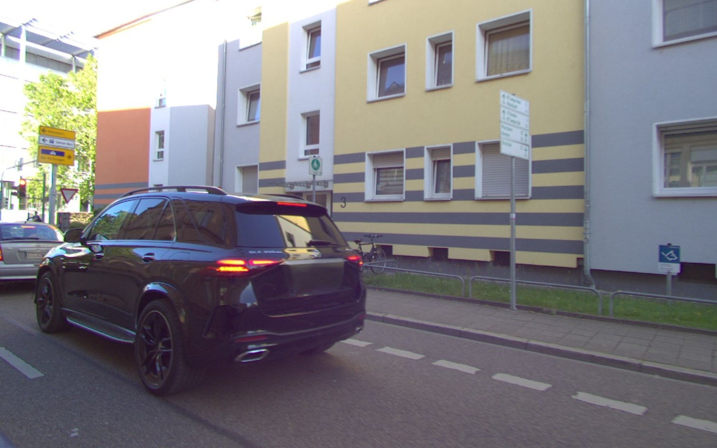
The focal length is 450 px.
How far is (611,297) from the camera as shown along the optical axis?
875 centimetres

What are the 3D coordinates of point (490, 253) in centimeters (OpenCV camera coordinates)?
(303, 66, 1048)

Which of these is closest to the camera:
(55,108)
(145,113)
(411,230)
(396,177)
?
(411,230)

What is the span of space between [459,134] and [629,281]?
4.67 m

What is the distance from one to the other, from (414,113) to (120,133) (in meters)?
20.3

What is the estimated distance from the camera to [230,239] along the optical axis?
347 centimetres

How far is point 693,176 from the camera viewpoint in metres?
8.72

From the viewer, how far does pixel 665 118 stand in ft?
27.8

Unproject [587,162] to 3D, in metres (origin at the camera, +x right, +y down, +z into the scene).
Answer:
(4.65, -1.23, 9.30)

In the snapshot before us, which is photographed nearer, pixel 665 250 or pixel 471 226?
pixel 665 250

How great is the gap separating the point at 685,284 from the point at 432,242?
198 inches

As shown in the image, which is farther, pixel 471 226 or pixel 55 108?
pixel 55 108

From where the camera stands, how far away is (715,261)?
8.04m

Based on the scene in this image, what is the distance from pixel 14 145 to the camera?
47882 millimetres

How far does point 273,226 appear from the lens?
3.80m

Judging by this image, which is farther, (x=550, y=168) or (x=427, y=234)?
(x=427, y=234)

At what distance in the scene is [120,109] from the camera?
25059 mm

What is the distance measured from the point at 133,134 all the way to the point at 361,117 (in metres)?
17.4

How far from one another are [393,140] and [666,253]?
256 inches

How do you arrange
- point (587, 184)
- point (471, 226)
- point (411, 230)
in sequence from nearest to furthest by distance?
point (587, 184), point (471, 226), point (411, 230)

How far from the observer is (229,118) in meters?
16.3

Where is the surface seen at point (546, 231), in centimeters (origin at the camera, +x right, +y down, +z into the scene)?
(401, 15, 978)

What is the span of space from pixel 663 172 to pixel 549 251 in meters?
2.53
